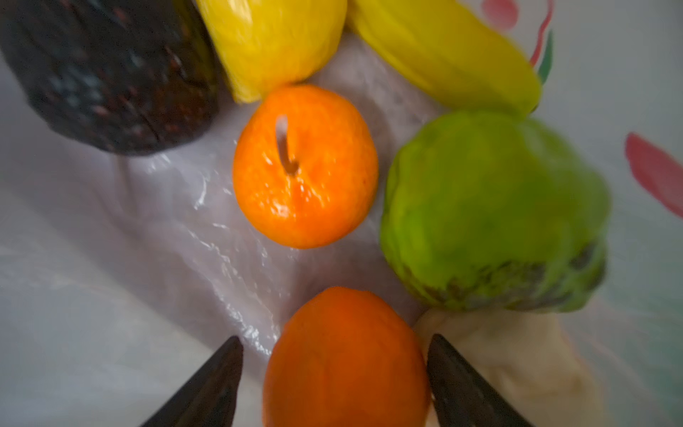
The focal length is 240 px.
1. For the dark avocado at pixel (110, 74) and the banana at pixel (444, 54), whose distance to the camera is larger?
The banana.
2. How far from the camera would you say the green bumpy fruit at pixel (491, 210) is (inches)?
2.7 in.
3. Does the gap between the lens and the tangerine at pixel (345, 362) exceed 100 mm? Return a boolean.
False
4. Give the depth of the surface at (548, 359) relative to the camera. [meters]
0.092 m.
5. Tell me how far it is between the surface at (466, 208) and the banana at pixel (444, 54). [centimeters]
6.6 cm.
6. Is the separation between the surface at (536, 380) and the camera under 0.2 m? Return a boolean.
True
